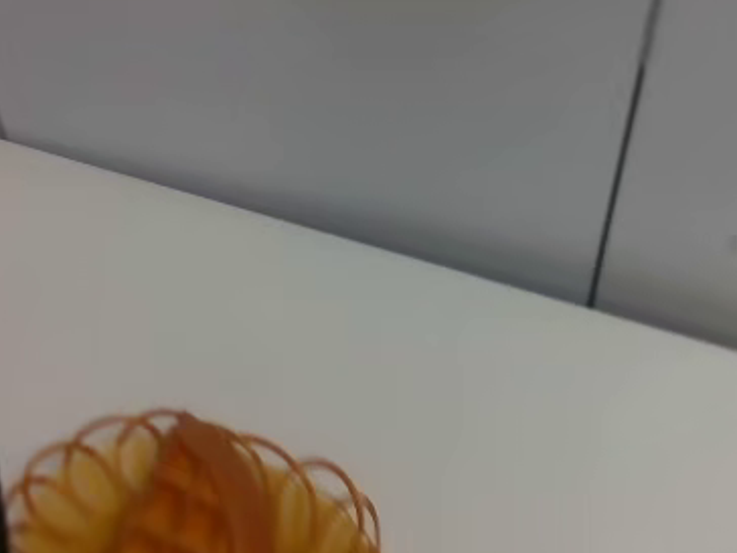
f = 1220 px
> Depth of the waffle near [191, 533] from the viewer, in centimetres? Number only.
56.7
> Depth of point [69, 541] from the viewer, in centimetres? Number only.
61.0
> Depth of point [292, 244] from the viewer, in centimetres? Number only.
77.1
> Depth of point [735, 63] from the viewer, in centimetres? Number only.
59.4
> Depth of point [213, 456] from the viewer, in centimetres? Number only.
57.8
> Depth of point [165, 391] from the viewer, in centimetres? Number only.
69.5
